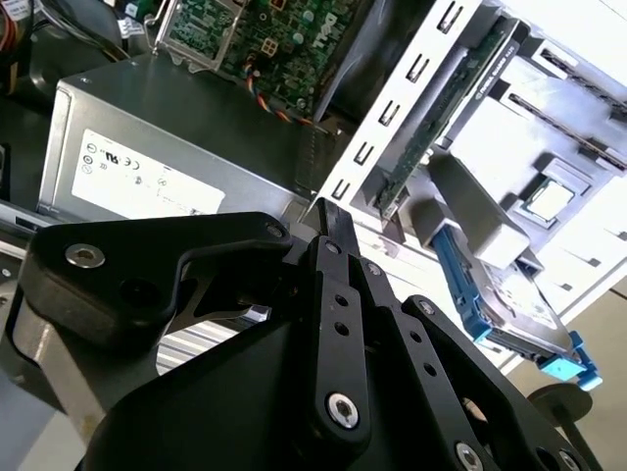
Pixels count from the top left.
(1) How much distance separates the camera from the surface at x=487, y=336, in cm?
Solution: I'd say 27.8 cm.
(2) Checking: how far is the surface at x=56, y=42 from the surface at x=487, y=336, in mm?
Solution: Approximately 408 mm.
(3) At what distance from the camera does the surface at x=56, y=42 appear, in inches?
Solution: Its depth is about 12.3 in.
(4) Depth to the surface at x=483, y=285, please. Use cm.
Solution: 30.8 cm.
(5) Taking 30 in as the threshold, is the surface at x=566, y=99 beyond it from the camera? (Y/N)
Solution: N
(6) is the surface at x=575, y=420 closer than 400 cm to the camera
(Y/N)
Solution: Y
